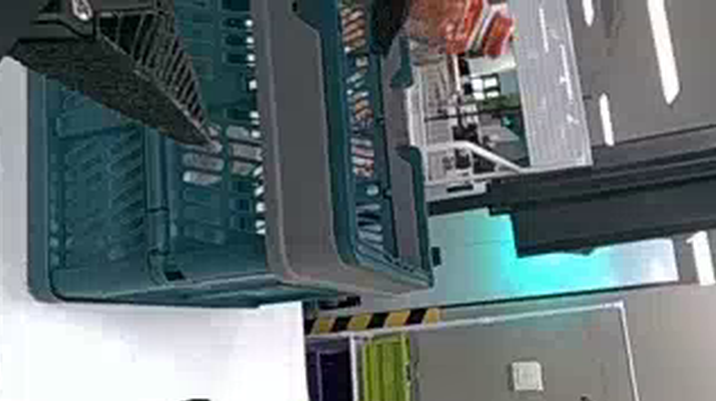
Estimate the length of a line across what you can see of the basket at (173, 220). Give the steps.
Real size ≈ 38.5 cm
Edge pixels: (30, 152), (415, 152)
Size in the image = 415 − 30 = 385 px
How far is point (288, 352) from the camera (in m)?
0.730
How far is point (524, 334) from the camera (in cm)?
223.6
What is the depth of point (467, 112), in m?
8.631
